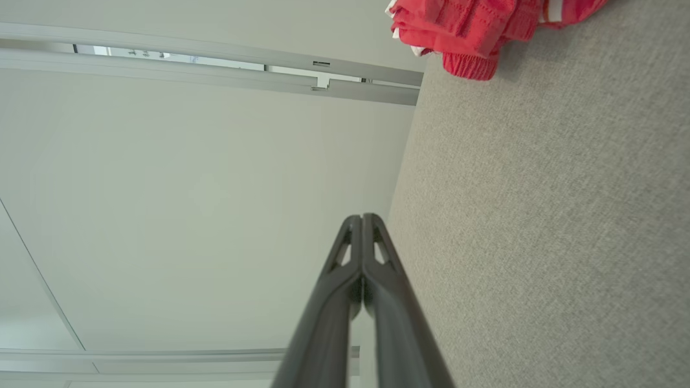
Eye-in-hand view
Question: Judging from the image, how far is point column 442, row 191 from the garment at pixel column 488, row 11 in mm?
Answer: 160 mm

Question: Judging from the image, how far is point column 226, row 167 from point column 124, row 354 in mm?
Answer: 853 mm

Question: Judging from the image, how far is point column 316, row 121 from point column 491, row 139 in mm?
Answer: 563 mm

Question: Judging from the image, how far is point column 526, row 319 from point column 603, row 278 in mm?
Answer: 57 mm

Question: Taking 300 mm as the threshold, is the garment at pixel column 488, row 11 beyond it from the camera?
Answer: no

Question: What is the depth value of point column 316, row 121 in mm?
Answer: 746 mm

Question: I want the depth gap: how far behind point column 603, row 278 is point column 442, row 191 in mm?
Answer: 148 mm

